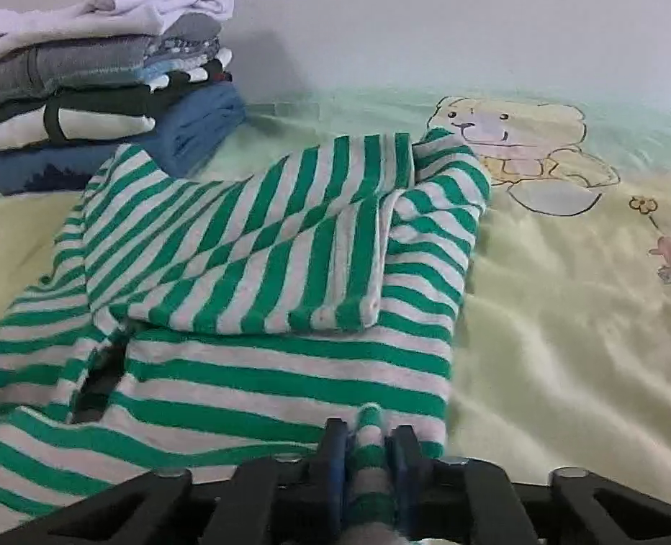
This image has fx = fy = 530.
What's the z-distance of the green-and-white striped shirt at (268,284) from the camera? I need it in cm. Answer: 22.2 centimeters
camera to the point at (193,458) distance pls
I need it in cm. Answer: 16.0 centimeters
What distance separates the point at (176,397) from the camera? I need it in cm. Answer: 18.2 centimeters
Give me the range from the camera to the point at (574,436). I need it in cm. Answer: 17.3 centimeters
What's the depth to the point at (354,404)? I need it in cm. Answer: 16.9 centimeters
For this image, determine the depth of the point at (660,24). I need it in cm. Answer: 46.7 centimeters
